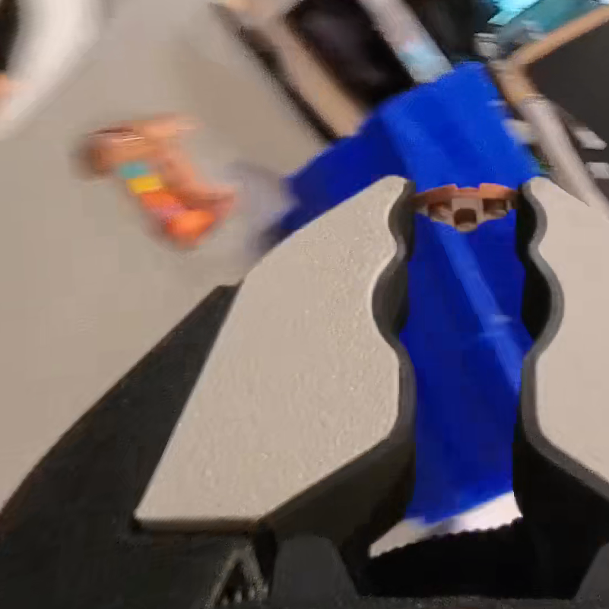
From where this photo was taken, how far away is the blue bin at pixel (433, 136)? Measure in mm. Depth: 360 mm.
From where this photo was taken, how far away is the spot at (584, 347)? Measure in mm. Depth: 79 mm.
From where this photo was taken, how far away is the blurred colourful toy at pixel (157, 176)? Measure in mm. Depth: 305 mm.
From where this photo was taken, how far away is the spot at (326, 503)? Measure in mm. Depth: 71 mm.
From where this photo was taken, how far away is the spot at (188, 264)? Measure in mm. Depth: 310 mm.
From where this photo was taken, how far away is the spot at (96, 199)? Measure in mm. Depth: 286 mm.
